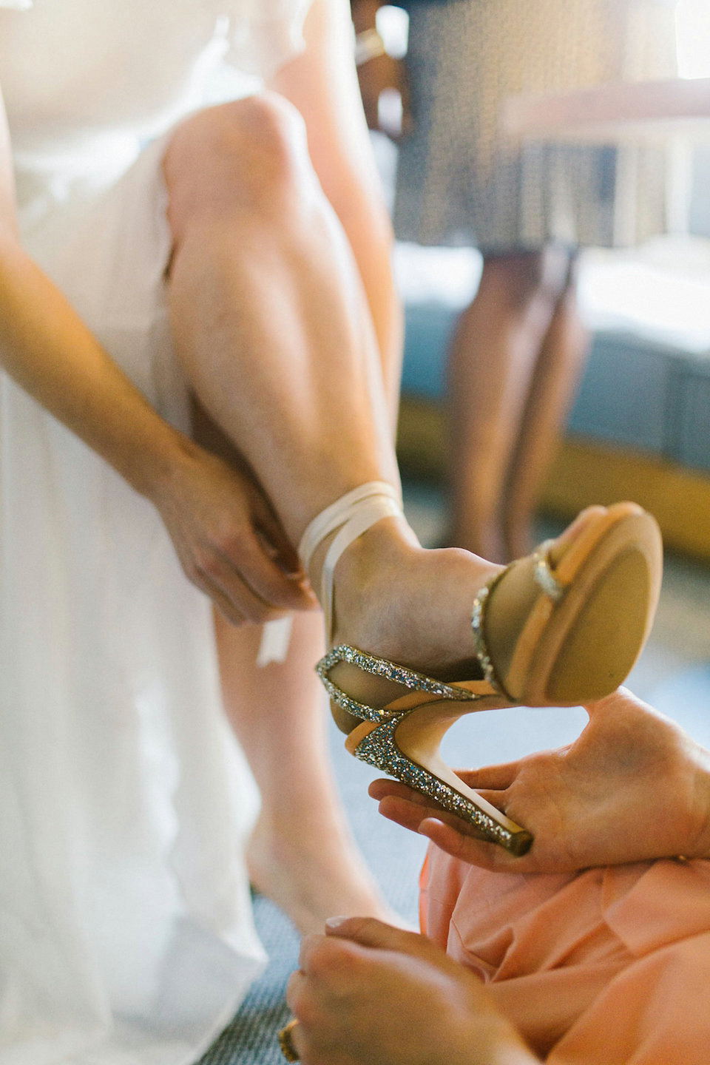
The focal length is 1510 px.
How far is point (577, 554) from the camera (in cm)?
71.9
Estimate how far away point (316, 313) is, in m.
0.953
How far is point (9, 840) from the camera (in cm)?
104.9
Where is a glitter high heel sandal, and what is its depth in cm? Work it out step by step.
Position in the image: (510, 644)
Opposite edges: (341, 724), (660, 558)
Size in pixels = sqrt((660 - 341)^2 + (724 - 558)^2) = 360 px
True size ≈ 18.0 cm
Depth = focal length * true size / size in pixels = 1510 * 18.0 / 360 = 75.5 cm
